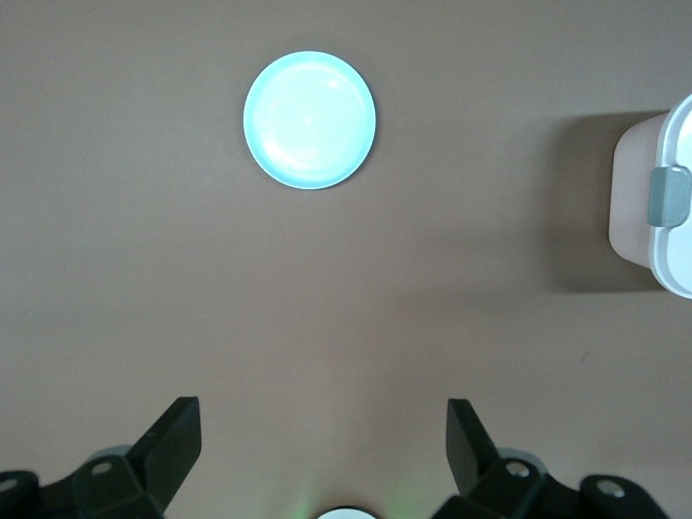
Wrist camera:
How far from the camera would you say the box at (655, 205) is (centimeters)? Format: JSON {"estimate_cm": 46.0}
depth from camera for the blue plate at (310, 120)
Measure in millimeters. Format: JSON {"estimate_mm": 594}
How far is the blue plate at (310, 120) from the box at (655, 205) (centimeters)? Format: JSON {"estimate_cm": 43.9}
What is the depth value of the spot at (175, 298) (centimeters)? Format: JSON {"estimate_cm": 65.5}
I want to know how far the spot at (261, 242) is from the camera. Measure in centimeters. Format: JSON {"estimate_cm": 63.5}
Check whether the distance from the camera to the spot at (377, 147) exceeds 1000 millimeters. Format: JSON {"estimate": false}
